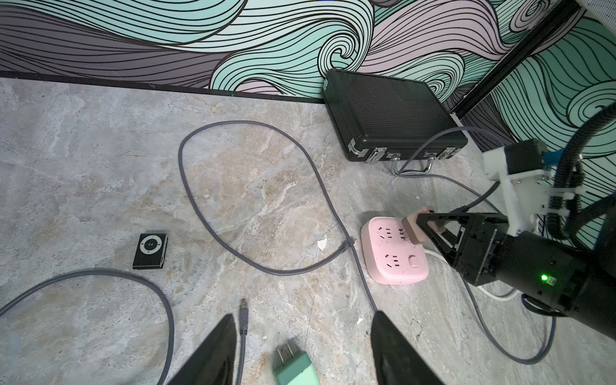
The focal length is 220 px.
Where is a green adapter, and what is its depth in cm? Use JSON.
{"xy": [294, 366], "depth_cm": 23.6}
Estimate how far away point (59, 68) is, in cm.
35.4
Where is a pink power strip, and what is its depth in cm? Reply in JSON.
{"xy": [396, 263], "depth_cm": 32.6}
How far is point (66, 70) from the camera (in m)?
0.359
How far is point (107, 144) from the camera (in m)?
0.324
